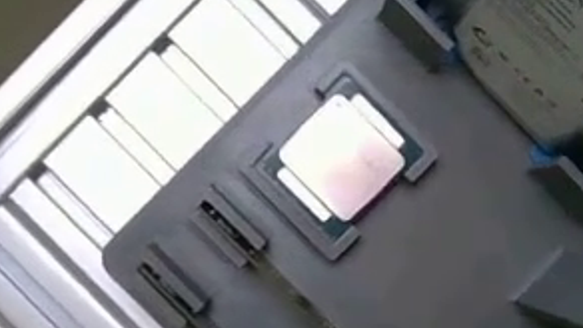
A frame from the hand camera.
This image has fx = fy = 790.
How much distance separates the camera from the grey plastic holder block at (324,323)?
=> 34.3 centimetres
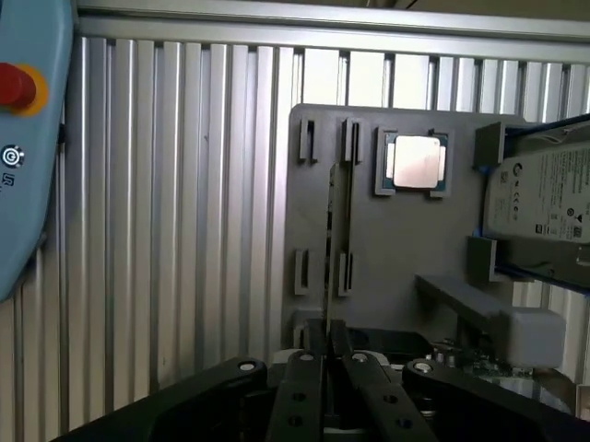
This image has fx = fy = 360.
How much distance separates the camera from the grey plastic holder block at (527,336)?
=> 18.3 centimetres
